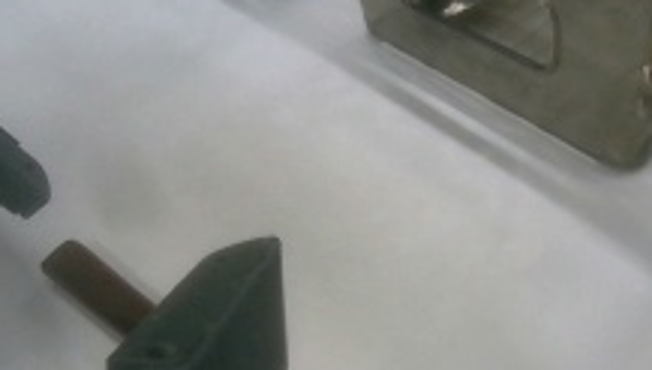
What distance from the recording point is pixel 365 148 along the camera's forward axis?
26.8 cm

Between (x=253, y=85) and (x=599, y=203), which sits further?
(x=253, y=85)

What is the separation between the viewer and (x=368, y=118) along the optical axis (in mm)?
279

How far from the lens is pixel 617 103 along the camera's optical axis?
207mm

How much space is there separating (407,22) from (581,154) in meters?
0.09

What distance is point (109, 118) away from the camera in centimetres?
32.0

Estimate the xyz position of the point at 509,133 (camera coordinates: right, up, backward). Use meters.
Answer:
(0.073, 0.021, -0.255)

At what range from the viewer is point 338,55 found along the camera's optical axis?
0.31m

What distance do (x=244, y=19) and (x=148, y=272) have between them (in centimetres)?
15.4

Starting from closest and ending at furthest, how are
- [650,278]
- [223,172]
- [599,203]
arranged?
[650,278] < [599,203] < [223,172]

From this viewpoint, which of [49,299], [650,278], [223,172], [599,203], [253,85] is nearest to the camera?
[650,278]

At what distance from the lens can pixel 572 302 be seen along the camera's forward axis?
0.20 metres

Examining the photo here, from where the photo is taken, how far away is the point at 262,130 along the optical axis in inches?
11.41

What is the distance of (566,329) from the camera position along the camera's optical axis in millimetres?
194

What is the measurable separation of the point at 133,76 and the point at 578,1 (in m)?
0.22

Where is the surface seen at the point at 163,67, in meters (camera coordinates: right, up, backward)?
(-0.076, 0.056, -0.337)

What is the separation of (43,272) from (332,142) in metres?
0.12

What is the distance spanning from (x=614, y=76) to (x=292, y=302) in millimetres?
130

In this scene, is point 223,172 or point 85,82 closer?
point 223,172

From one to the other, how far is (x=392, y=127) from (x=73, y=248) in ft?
0.43

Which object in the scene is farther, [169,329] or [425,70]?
[425,70]

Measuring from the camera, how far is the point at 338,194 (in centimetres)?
25.6

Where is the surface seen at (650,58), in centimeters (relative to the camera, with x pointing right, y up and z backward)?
(9.8, 3.9, -18.9)
